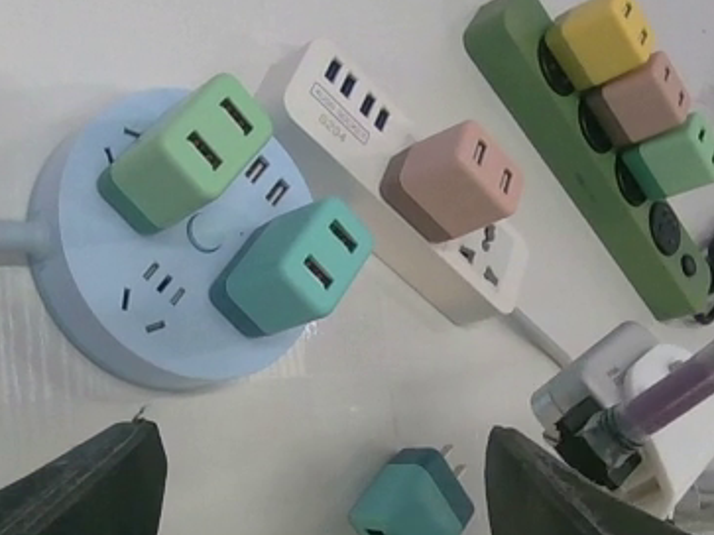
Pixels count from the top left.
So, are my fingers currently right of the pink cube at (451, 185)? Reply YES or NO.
NO.
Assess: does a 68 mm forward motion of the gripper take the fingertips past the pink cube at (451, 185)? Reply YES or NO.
NO.
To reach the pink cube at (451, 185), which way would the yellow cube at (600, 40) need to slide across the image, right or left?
left
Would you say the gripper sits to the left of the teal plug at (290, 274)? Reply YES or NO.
NO.
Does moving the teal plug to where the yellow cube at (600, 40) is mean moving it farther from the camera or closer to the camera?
farther
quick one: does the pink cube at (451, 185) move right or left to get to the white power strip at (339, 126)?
left
